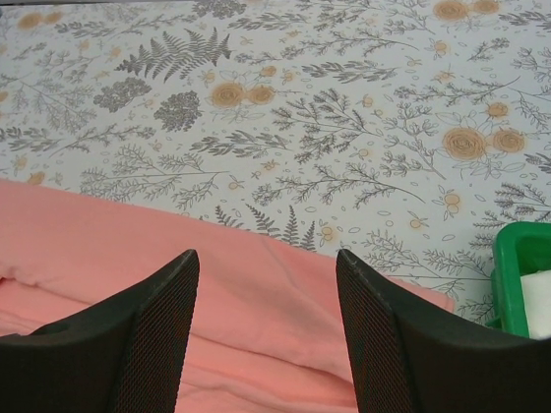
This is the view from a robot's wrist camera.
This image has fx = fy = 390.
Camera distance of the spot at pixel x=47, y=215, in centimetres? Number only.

39.2

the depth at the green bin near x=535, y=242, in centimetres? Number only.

26.6

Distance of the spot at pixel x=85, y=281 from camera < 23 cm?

no

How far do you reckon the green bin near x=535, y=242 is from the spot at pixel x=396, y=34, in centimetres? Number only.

30.5

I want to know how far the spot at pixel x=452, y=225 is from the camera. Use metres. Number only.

0.339

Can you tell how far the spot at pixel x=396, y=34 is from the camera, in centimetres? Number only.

46.3

